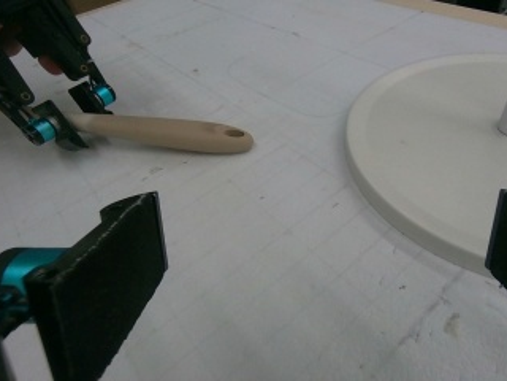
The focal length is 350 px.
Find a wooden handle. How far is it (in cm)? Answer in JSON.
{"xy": [189, 135], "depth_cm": 23.2}
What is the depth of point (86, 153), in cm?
26.0
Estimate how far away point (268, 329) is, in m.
0.15
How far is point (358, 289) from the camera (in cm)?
15.9
